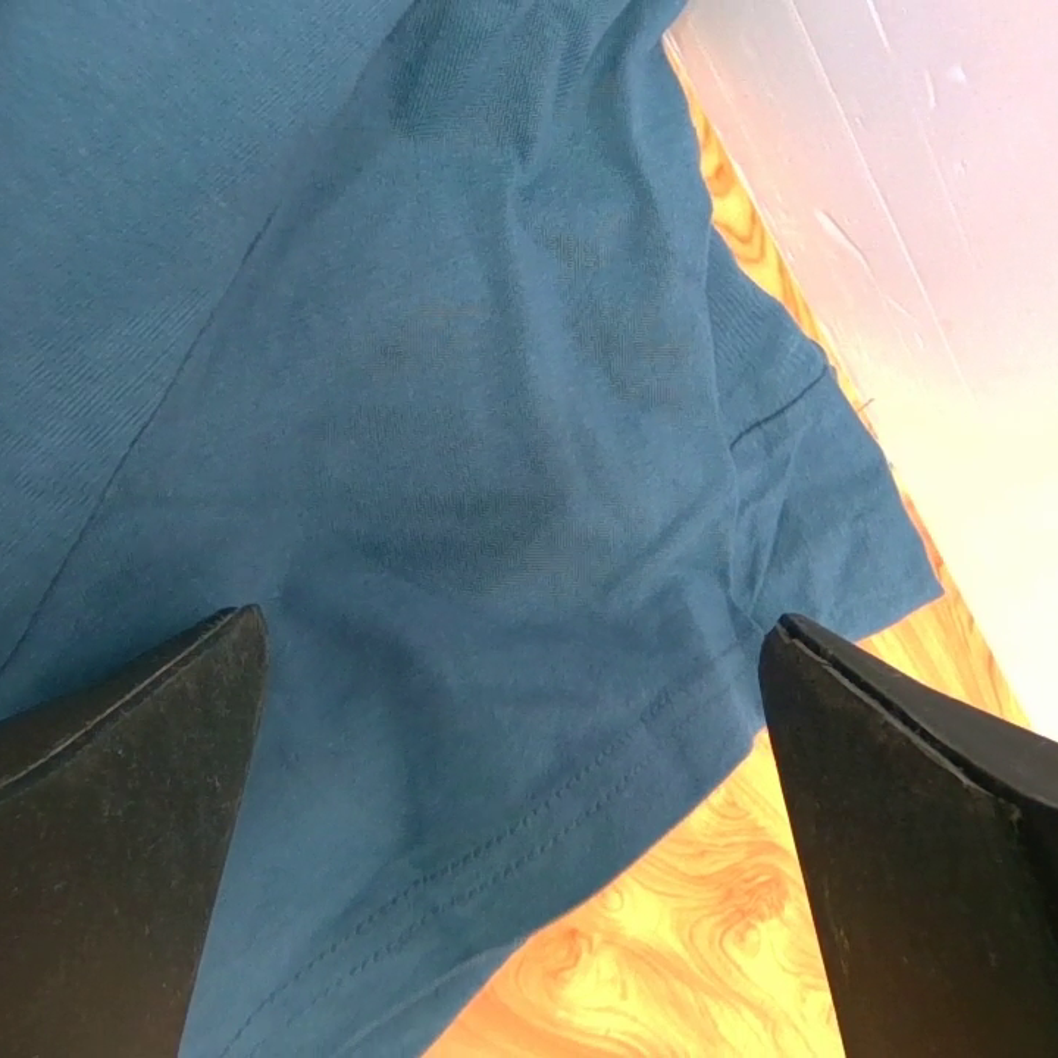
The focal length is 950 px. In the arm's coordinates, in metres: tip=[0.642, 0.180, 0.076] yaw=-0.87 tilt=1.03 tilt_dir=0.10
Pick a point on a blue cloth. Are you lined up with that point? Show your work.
Blue cloth: at (182, 416)
Where the gripper would land, going straight down: (401, 610)
Gap right in the image ≈ -0.036 m
Gap up in the image ≈ 0.035 m
Image right, in the arm's axes = (cos(yaw), sin(yaw)) = (cos(-0.87), sin(-0.87)) = (0.645, -0.764)
Image up, in the arm's axes = (-sin(yaw), cos(yaw)) = (0.764, 0.645)
Move = gap right · image right + gap up · image up = -0.036 · (0.645, -0.764) + 0.035 · (0.764, 0.645) = (0.004, 0.050) m
Goal = tip + move = (0.642, 0.180) + (0.004, 0.050) = (0.646, 0.230) m
Distance to move = √(0.004² + 0.050²) = 0.050 m
Lined up (within 0.02 m)? 0.050 ≥ 0.02, so no
